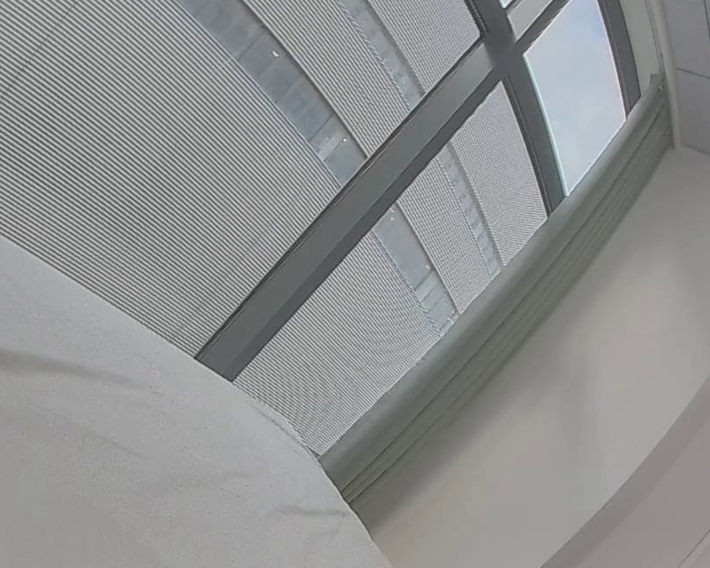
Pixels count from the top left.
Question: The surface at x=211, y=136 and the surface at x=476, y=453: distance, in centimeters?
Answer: Best guess: 171.7 cm.

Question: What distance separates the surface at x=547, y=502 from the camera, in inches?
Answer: The surface at x=547, y=502 sits about 73.9 in away.

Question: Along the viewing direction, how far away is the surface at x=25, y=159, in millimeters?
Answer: 952 mm.

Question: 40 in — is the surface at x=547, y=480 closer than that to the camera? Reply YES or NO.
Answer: NO

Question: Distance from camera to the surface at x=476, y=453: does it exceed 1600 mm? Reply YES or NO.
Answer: YES

